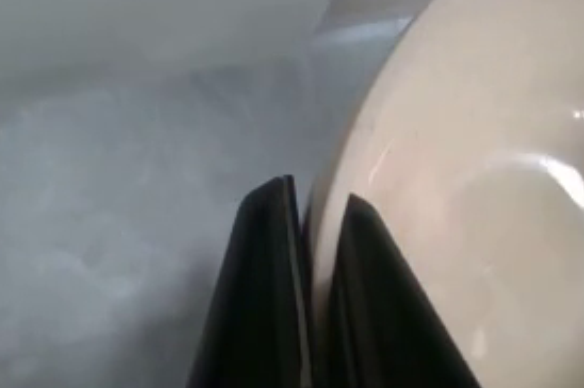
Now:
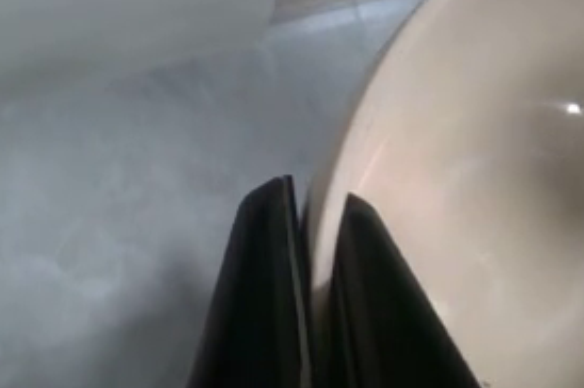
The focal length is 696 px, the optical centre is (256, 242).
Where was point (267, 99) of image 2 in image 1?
[301, 107]
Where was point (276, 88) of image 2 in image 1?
[310, 96]
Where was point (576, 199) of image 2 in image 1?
out of view
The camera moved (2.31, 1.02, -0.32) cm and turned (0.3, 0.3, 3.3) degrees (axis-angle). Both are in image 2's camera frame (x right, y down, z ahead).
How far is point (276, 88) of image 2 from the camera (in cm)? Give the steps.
Same point in image 1: (310, 96)
Lens distortion: small
With the camera's turn undone = (310, 96) rotated by (-0.3, -0.3, -3.3) degrees = (298, 97)
Parallax in x = 298 - 276 = 22 px
Pixels from centre = 298 - 256 = 42 px
Depth = (focal length * move right - pixels from centre * move ahead) / parallax = (696 * 2.31 - 42 * (-0.32)) / 22 = (1607.76 - (-13.44)) / 22 = 1621.2 / 22 = 73.7 cm
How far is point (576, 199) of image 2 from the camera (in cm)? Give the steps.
Same point in image 1: out of view, so can't triangulate
Estimated depth: about 16.4 cm
